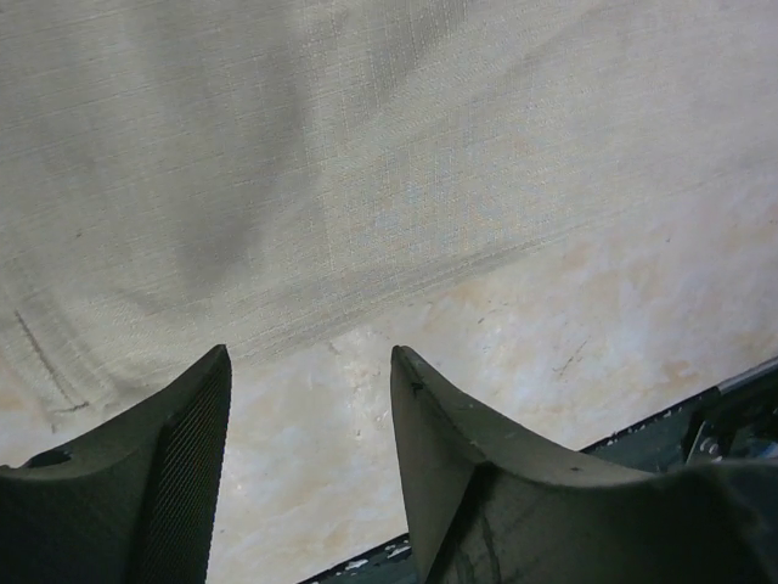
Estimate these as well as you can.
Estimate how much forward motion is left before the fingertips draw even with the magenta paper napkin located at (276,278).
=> not in view
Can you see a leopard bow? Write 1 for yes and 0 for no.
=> 0
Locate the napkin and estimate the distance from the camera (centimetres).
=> (189,158), 16.3 centimetres
